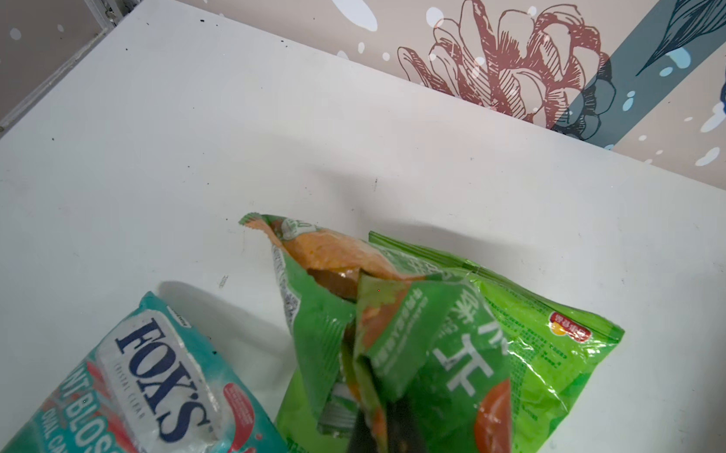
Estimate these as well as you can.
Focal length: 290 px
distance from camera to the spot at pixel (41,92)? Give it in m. About 0.323 meters
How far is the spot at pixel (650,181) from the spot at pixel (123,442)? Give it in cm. About 52.9 centimeters
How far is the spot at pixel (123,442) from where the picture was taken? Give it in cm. About 13.3 centimeters
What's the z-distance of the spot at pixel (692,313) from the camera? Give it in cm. About 27.7 centimeters
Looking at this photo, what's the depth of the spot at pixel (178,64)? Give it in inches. About 12.0 inches
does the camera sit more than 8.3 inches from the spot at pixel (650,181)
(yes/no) Yes
